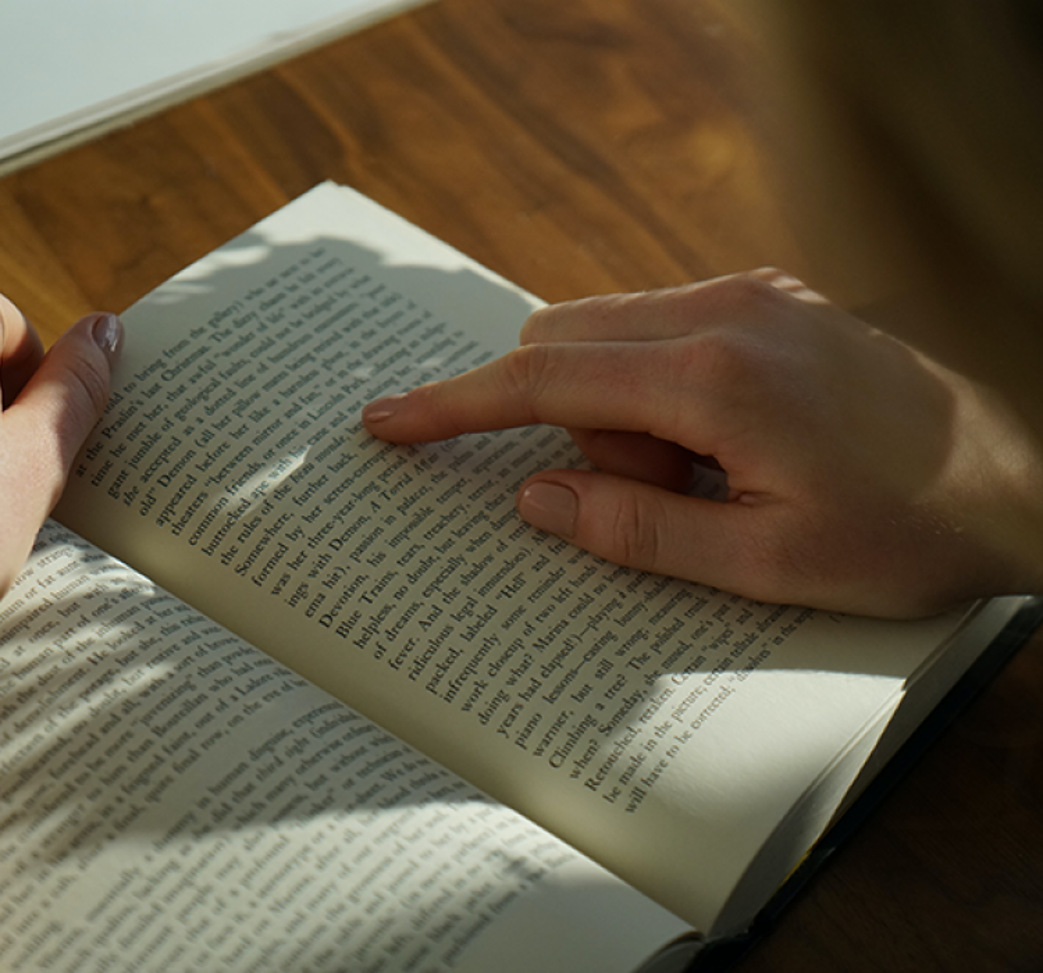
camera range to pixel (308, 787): 352 mm.
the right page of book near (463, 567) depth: 396 mm.
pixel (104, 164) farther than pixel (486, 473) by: 106 mm.
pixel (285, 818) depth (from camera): 346 mm.
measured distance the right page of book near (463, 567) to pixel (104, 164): 216 mm.
